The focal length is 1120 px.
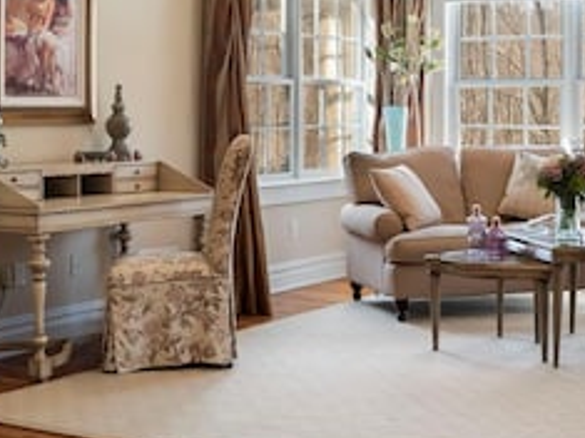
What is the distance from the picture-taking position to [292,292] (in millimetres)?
7640

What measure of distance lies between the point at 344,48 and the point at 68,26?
111 inches

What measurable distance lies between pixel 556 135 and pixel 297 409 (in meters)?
4.33

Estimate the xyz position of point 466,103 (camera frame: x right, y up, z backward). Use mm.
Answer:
(1355, 899, -8600)

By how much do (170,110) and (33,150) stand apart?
43.7 inches

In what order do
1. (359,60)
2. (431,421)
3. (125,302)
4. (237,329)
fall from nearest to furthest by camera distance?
(431,421) → (125,302) → (237,329) → (359,60)

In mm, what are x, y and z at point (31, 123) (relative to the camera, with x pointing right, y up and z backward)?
(-1349, 502, -5877)

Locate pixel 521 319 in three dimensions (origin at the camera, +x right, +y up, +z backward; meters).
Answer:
(1.35, -0.59, -6.60)

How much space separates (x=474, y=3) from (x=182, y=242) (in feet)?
10.4

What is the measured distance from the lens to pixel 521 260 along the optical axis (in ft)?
17.8

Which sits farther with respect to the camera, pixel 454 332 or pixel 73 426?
pixel 454 332

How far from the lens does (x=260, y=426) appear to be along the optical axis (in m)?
4.40

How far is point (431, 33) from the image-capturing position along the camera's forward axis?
845 centimetres

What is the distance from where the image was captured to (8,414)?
4.64 meters

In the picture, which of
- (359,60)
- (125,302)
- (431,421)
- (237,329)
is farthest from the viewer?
(359,60)

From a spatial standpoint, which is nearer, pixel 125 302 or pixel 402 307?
pixel 125 302

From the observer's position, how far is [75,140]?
6.15 meters

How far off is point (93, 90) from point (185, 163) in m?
0.90

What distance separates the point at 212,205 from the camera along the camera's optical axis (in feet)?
18.2

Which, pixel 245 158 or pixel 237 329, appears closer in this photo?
pixel 245 158

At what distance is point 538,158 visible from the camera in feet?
24.0

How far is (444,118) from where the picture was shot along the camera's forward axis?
8.64m

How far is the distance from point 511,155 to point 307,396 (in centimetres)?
314
